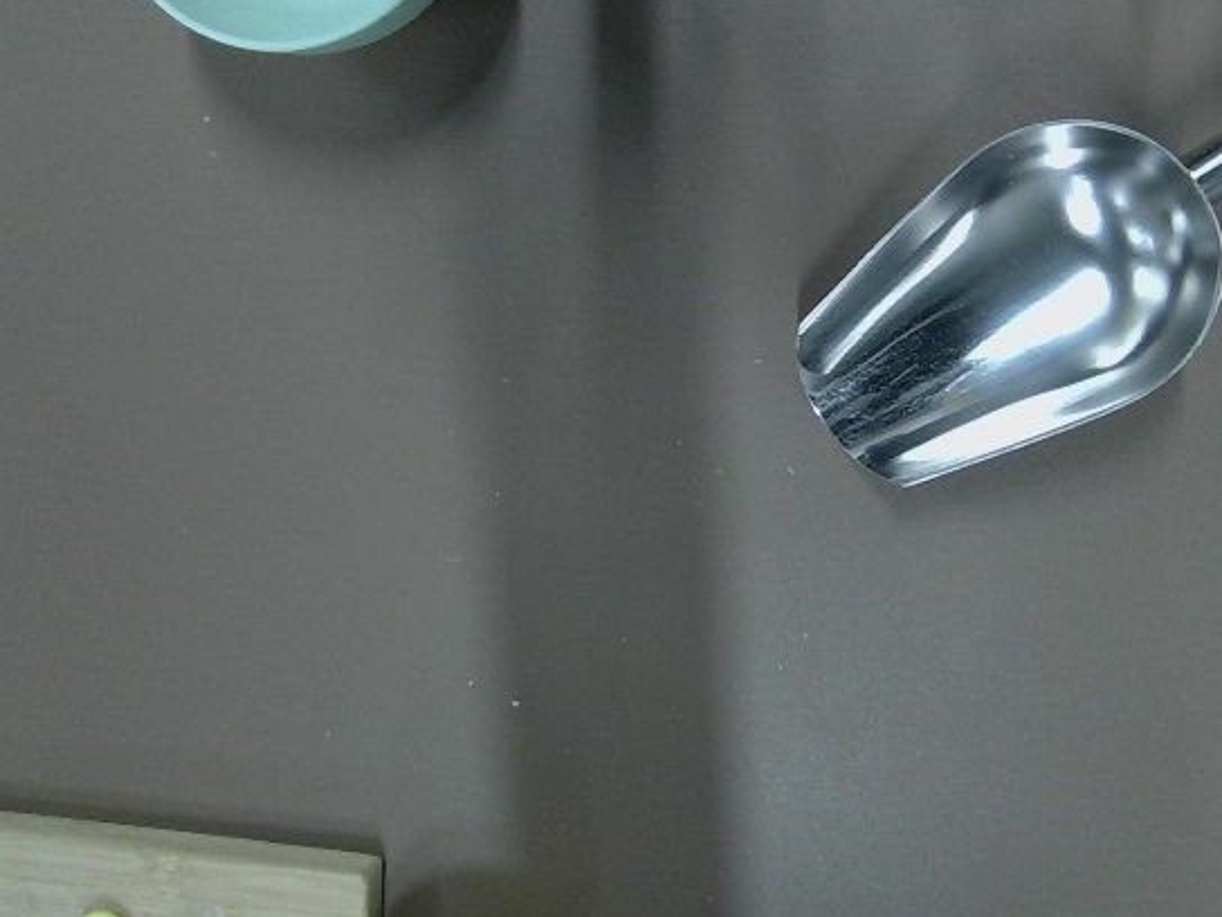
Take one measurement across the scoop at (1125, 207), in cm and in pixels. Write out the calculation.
Physical size ≈ 8.5 cm
Opposite edges: (1089, 119), (1188, 358)
Size in pixels = √((1188 - 1089)² + (358 - 119)²) = 259 px
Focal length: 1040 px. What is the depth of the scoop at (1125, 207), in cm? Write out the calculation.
Depth = focal length × physical size / size in pixels = 1040 × 8.5 / 259 = 34.1 cm
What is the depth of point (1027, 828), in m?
0.390
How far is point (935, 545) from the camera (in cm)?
38.9
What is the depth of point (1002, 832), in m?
0.391
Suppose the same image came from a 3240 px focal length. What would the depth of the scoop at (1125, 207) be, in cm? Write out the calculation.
Depth = focal length × physical size / size in pixels = 3240 × 8.5 / 259 = 106.3 cm
